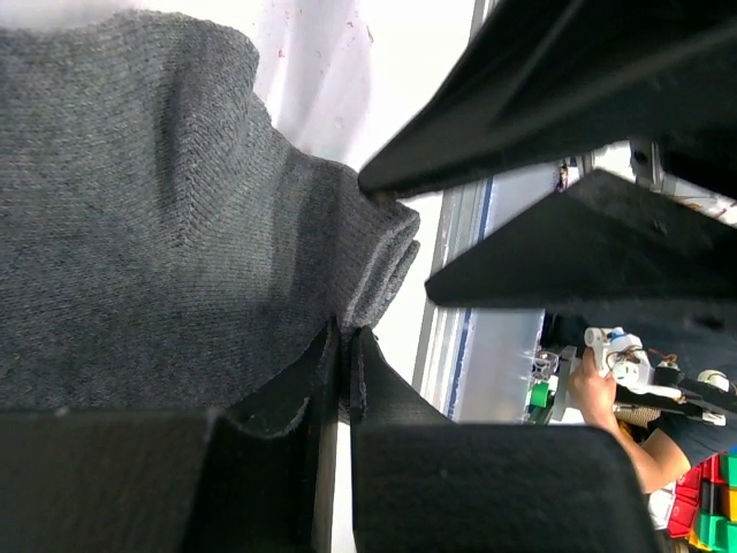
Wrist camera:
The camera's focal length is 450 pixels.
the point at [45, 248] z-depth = 79 mm
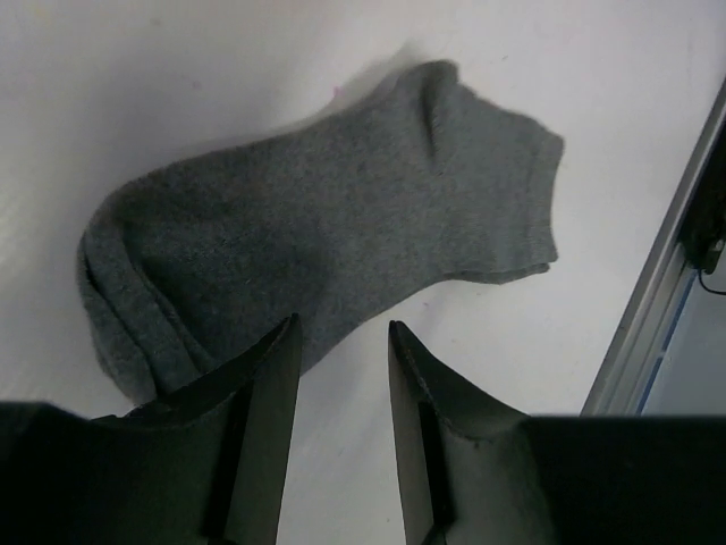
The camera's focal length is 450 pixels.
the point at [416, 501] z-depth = 75 mm
